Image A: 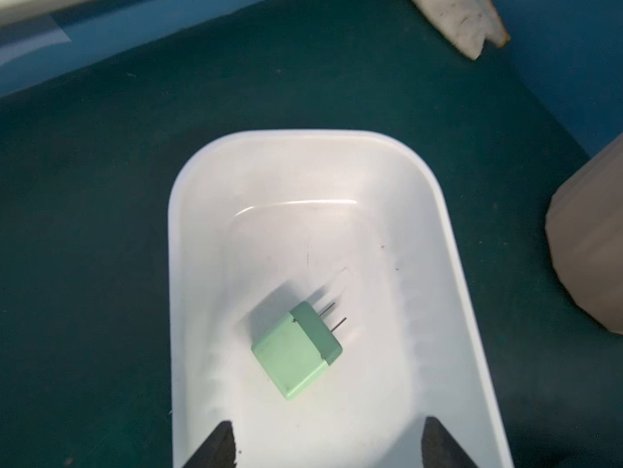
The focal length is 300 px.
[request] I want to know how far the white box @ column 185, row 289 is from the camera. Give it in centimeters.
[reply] 15.3 centimetres
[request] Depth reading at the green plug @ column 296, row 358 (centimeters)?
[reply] 17.9 centimetres
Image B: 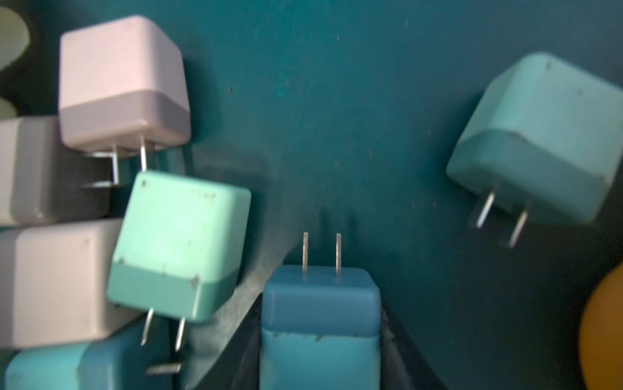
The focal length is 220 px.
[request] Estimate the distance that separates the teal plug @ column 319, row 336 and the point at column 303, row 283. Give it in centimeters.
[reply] 1.6 centimetres
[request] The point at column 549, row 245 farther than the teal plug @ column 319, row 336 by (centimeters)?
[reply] 2.5 centimetres
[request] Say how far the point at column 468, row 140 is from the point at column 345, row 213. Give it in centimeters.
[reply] 5.8 centimetres
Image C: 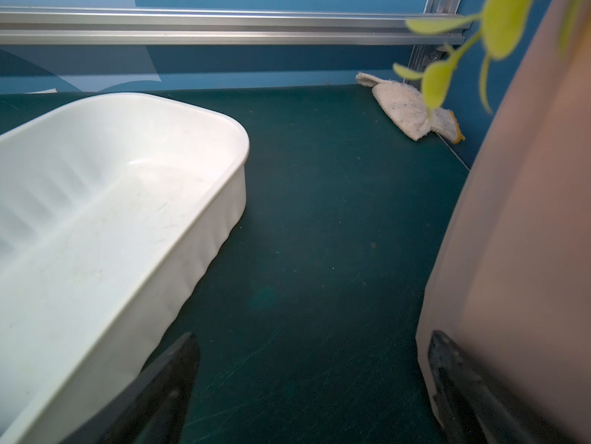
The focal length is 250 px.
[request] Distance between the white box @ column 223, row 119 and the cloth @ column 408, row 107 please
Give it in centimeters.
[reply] 26.9 centimetres
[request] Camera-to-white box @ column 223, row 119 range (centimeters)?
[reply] 22.2 centimetres
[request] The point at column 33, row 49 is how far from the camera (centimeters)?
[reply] 32.8 centimetres
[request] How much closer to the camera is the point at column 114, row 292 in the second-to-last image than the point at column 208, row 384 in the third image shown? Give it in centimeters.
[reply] 7.9 centimetres
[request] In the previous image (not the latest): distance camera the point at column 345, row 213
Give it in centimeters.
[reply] 10.1 centimetres
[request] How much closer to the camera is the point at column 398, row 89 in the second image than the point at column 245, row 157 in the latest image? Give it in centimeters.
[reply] 8.4 centimetres
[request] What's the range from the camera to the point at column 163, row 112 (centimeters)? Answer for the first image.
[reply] 24.6 centimetres
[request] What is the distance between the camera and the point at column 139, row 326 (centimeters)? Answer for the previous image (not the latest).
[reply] 8.7 centimetres
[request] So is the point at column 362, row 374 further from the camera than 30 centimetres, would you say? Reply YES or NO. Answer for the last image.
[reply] NO
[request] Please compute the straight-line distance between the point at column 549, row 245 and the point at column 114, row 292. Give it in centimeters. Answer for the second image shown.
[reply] 17.5 centimetres
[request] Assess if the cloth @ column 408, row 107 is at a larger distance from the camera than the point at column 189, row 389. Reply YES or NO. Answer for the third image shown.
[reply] YES
